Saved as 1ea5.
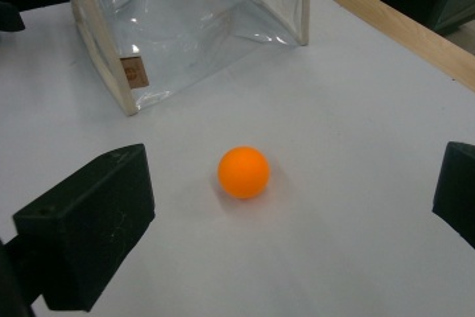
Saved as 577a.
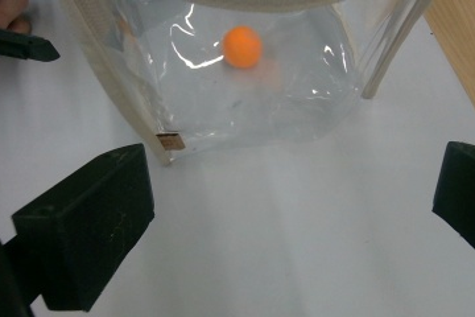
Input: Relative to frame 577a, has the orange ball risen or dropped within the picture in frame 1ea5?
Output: Dropped
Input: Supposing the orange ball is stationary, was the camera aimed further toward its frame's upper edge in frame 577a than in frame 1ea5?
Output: No
